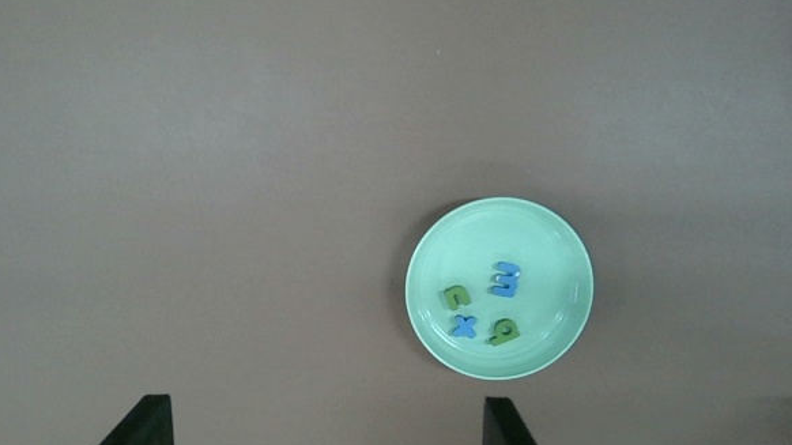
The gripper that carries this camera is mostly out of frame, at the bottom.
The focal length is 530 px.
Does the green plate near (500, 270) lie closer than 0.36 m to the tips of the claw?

no

